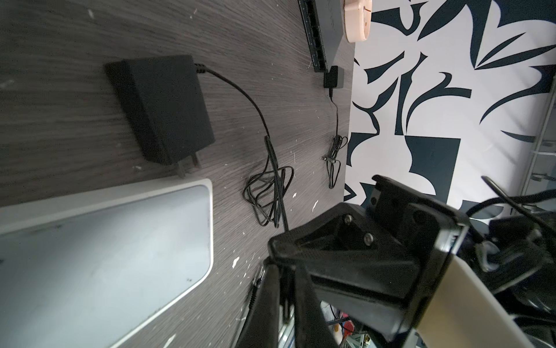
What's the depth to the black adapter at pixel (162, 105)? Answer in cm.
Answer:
About 10 cm.
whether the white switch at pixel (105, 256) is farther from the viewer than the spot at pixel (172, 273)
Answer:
No
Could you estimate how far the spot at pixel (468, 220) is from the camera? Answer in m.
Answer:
0.11 m from the camera.
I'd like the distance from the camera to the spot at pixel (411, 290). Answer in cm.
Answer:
Somewhere near 11 cm.
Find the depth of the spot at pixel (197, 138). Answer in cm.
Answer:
Approximately 12 cm.
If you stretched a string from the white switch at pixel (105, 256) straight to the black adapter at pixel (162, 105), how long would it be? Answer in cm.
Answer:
The distance is about 7 cm.
